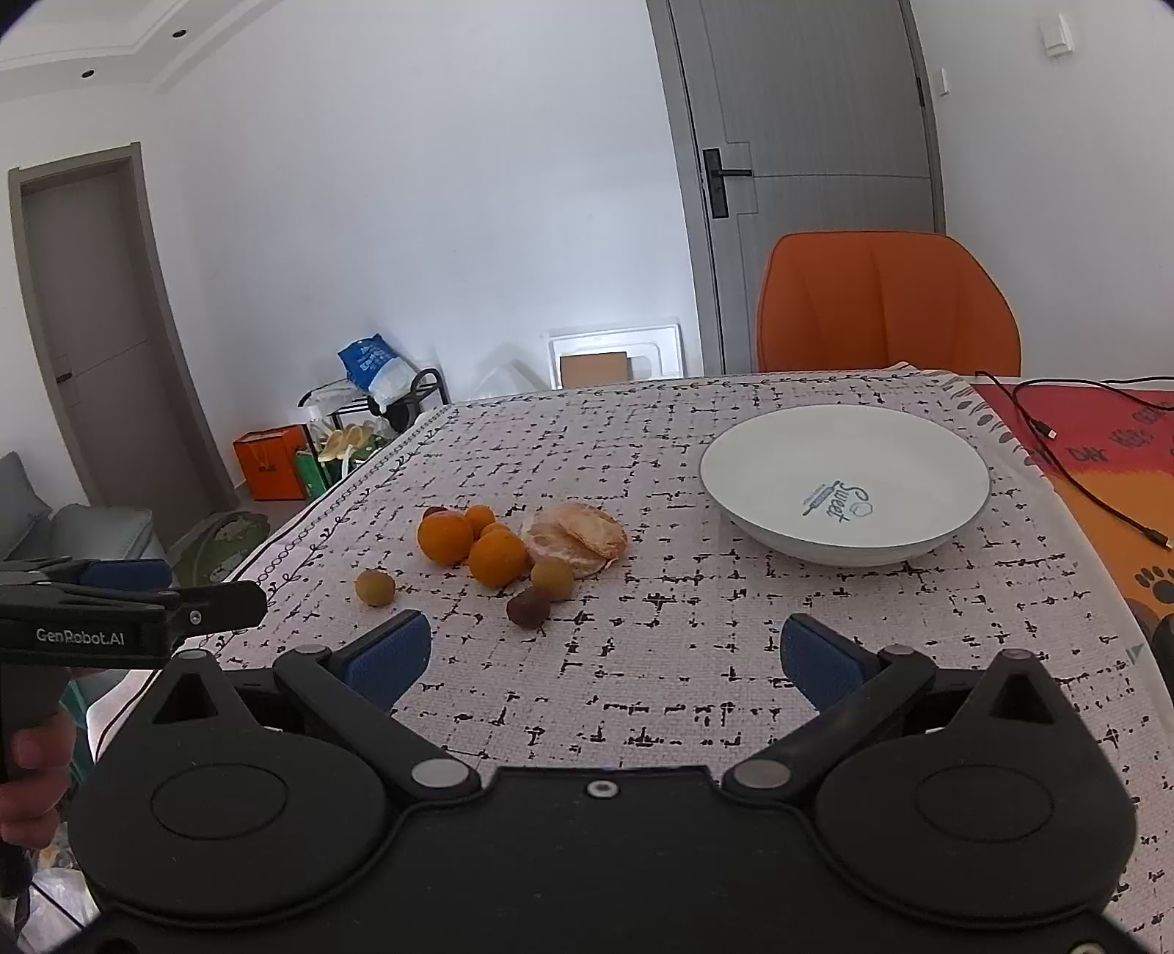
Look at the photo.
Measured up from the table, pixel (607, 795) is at 15.4 cm.
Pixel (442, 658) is 0.0 cm above the table.
